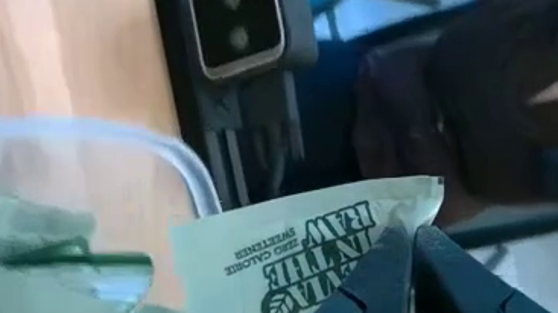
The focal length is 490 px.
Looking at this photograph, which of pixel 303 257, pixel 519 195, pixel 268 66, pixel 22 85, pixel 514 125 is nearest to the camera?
pixel 303 257

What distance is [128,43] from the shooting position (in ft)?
0.691

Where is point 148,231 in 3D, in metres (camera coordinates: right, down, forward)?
(-0.049, 0.029, 0.196)

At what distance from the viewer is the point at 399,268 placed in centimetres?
8.0

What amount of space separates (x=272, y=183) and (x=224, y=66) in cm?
5.5

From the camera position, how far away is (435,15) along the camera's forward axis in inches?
26.78

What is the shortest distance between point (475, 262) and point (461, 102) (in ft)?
1.782

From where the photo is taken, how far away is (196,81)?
0.221 metres

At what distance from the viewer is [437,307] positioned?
0.249ft

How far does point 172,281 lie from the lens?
7.83 inches

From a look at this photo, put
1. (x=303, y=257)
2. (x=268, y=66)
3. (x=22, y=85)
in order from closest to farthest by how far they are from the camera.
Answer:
(x=303, y=257)
(x=22, y=85)
(x=268, y=66)

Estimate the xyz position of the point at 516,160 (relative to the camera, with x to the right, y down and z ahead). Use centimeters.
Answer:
(28.8, 0.5, 56.4)

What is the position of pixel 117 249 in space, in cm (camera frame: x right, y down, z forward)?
(-5.6, 3.3, 18.4)

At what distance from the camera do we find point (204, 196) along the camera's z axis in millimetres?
141

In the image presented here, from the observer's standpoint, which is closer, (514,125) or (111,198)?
(111,198)

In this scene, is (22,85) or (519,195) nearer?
(22,85)

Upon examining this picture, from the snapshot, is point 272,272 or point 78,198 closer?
point 272,272

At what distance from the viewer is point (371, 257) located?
85mm

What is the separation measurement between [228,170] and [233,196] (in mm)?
12

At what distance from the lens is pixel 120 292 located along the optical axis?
10.7cm

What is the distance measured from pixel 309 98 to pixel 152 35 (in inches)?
18.75

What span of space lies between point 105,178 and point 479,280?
0.147 m
